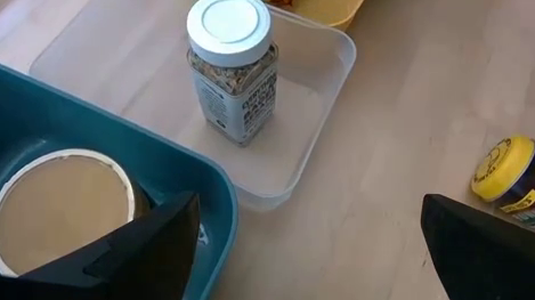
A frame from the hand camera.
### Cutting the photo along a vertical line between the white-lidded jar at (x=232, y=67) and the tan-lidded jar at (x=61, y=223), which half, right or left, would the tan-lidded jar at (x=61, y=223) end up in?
left

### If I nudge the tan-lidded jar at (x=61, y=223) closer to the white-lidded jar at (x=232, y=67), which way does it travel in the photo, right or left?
right

